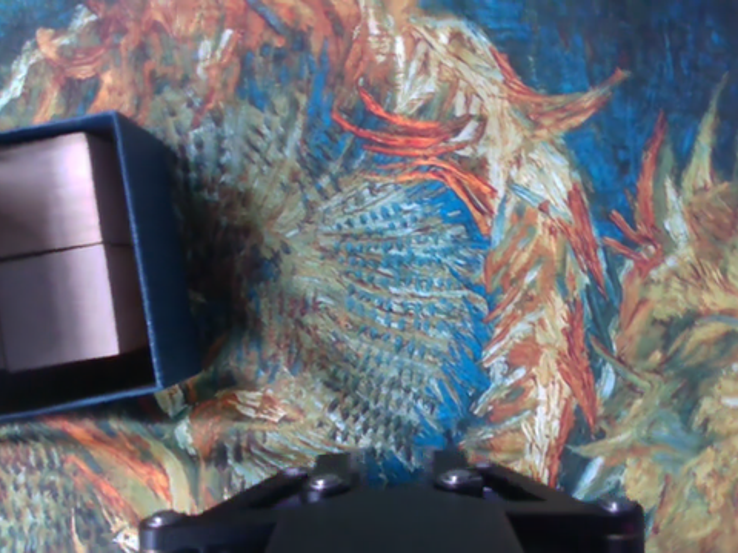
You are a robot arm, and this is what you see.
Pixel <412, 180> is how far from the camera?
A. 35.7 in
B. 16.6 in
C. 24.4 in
B. 16.6 in
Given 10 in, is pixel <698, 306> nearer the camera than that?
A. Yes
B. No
B. No
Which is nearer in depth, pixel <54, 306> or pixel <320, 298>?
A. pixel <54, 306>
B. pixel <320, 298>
A. pixel <54, 306>
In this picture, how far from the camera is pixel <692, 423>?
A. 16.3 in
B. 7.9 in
A. 16.3 in
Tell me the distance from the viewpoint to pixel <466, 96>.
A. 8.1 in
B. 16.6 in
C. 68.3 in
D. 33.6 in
B. 16.6 in
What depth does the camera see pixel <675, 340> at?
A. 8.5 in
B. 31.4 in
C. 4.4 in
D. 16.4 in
D. 16.4 in
